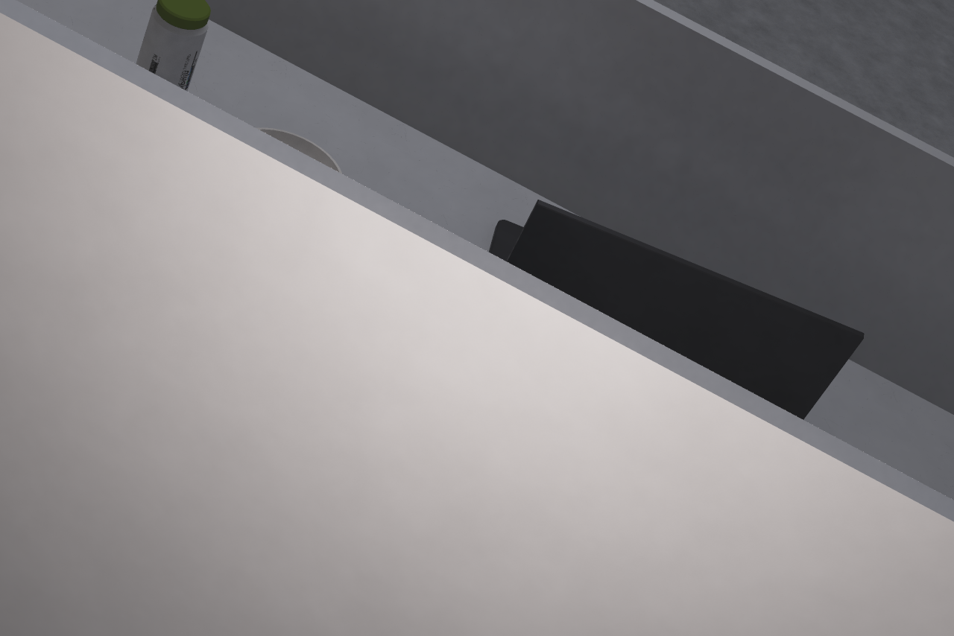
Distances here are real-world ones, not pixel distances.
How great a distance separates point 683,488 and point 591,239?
65.8 centimetres

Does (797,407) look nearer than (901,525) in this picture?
No

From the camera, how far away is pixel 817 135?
87.29 inches

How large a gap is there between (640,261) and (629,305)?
6.1cm

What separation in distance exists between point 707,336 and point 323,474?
2.252ft

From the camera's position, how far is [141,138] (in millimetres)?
1215

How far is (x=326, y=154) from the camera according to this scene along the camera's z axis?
6.845 ft

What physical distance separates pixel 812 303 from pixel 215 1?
828mm

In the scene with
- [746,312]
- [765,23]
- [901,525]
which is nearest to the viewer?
[901,525]

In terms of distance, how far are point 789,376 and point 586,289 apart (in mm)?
224

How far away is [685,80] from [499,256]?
12.82 inches

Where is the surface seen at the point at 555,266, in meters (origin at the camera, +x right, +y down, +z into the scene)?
(0.077, -0.051, 1.885)

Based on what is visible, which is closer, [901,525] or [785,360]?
[901,525]

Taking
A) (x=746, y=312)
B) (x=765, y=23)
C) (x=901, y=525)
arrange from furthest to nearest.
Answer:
(x=765, y=23) > (x=746, y=312) > (x=901, y=525)

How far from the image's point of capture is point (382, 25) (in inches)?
91.67

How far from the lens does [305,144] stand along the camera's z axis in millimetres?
2093

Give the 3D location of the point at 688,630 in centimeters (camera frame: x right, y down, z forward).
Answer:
(14.1, 20.9, 128.2)

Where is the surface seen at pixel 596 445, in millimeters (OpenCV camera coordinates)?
(76, 82, 1225)

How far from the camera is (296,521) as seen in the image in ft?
4.42

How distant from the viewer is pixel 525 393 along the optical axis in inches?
48.11

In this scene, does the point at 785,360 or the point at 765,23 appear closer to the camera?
the point at 785,360

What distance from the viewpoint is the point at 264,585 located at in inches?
54.81

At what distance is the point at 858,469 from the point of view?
1171mm
